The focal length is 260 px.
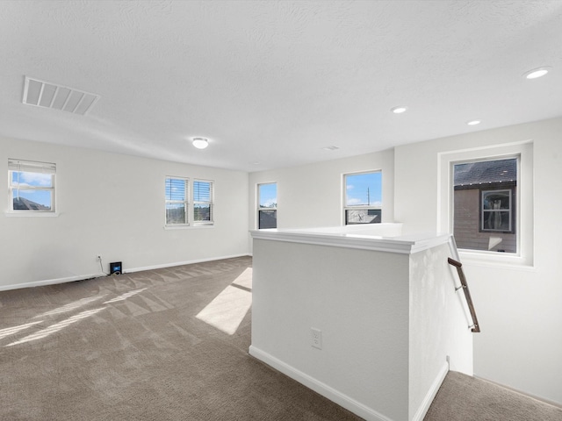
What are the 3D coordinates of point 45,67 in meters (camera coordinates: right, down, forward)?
(-1.92, -1.17, 2.13)

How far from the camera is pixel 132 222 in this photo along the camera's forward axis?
18.1ft

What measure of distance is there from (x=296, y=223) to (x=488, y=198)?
3.85 metres

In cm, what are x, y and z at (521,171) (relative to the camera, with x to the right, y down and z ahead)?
(328, -53, 358)

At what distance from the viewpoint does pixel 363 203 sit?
5508mm

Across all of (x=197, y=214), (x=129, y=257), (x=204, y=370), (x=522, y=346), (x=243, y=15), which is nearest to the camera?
(x=243, y=15)

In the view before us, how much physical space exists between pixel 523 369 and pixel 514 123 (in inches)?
125

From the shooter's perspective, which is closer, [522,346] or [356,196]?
[522,346]

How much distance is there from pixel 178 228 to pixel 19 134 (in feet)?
10.4

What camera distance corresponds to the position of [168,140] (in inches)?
170

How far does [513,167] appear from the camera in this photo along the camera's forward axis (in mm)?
3717

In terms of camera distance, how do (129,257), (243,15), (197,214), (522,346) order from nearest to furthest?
1. (243,15)
2. (522,346)
3. (129,257)
4. (197,214)

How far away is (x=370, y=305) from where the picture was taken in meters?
1.61

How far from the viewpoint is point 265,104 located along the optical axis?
290cm

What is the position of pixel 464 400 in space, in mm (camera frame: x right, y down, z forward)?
(1263, 1305, 1801)

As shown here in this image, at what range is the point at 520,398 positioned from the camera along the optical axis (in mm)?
1808

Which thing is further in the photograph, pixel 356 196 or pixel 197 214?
pixel 197 214

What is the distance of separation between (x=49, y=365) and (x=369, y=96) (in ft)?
12.4

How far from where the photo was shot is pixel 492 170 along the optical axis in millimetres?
3889

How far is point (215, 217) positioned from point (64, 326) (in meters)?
4.29

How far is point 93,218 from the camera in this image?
502cm

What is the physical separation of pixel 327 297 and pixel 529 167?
364cm

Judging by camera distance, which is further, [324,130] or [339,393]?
[324,130]
